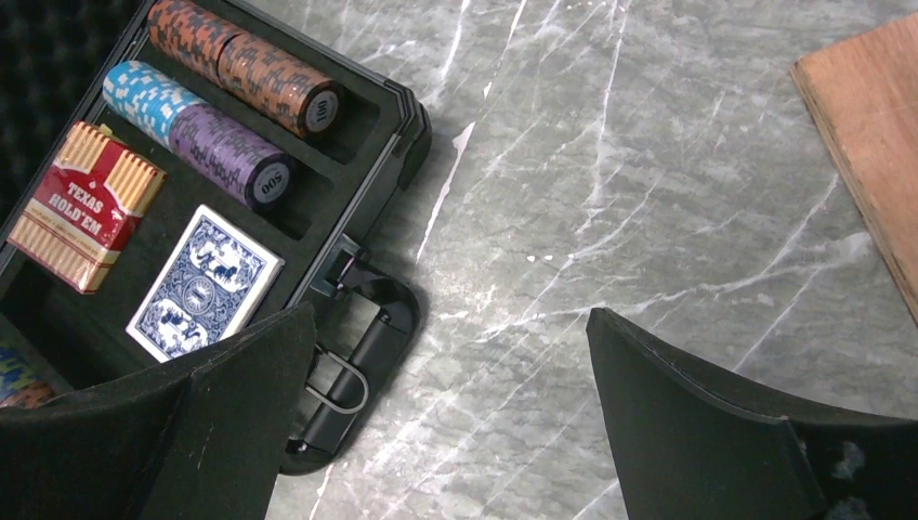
Q: The blue card deck, left of the hand or right of it?
A: For the blue card deck, it's left.
Q: The blue card deck: how far in front of the fingers, along the direction the hand points, in cm?
A: About 8.4 cm.
